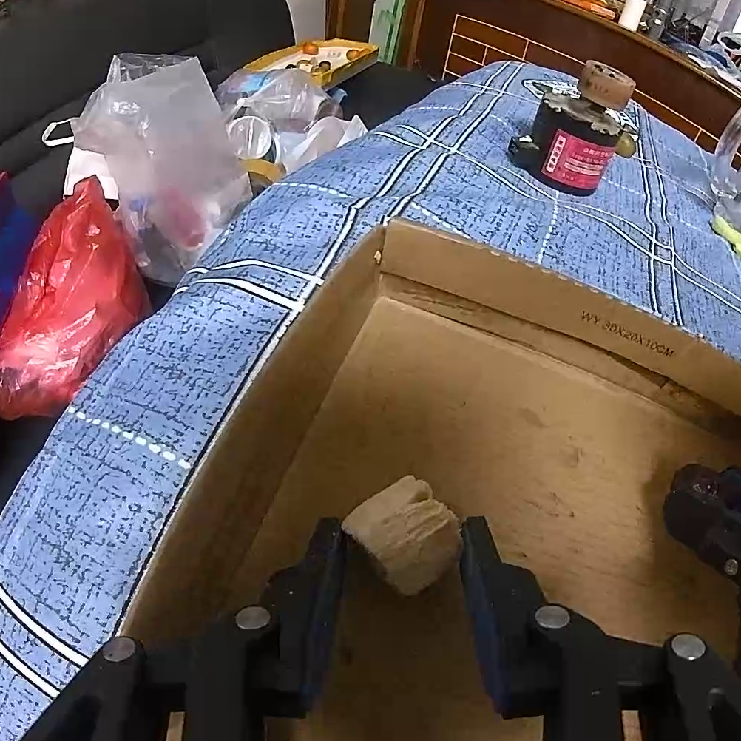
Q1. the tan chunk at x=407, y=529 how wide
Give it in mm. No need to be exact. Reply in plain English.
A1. It's about 22 mm across.

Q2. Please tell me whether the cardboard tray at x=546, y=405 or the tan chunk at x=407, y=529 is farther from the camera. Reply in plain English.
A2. Looks like the cardboard tray.

